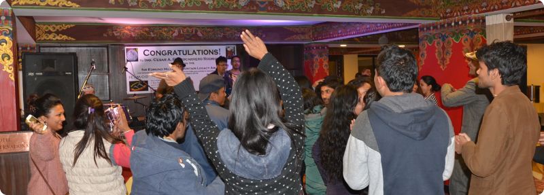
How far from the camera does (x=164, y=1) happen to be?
5352 millimetres

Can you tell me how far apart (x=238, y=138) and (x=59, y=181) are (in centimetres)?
180

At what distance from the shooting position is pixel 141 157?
209 cm

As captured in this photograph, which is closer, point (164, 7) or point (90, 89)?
point (164, 7)

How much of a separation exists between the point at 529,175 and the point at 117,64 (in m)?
8.75

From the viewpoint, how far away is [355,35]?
31.0ft

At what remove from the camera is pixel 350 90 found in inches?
113

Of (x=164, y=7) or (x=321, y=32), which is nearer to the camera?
(x=164, y=7)

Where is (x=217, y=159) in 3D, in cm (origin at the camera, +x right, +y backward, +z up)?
(-21, -178, -24)

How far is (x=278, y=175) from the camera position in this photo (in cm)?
178

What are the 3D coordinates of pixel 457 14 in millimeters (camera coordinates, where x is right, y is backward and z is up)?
(2530, -6316, 1128)

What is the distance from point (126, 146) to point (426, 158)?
1.65 m

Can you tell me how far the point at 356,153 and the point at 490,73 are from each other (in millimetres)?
909

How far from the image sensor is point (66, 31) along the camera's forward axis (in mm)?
8977

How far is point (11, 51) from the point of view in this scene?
187 inches

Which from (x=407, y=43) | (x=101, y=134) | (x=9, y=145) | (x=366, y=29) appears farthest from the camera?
(x=407, y=43)

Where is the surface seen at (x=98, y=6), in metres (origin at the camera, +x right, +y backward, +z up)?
(-1.92, -5.16, 1.01)

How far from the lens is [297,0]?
604 centimetres

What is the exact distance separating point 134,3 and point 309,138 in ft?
9.78

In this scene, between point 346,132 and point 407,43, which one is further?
point 407,43

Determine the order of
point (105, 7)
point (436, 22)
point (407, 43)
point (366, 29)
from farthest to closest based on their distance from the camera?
point (407, 43)
point (366, 29)
point (436, 22)
point (105, 7)

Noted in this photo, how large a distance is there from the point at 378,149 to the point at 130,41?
8215 millimetres

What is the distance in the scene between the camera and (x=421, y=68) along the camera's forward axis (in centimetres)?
705
